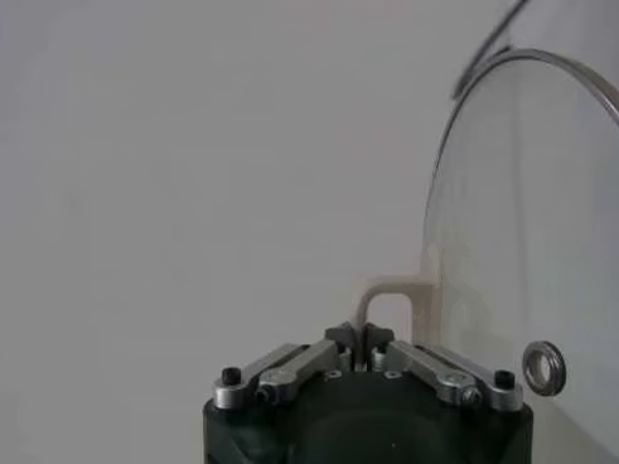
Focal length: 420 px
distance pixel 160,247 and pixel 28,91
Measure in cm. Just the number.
28.2
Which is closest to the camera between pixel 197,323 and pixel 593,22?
pixel 593,22
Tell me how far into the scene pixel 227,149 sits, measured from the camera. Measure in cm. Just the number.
56.3
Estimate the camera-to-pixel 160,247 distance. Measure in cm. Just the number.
56.4
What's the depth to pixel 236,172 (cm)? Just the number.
56.1
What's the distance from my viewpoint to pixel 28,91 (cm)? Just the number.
58.6
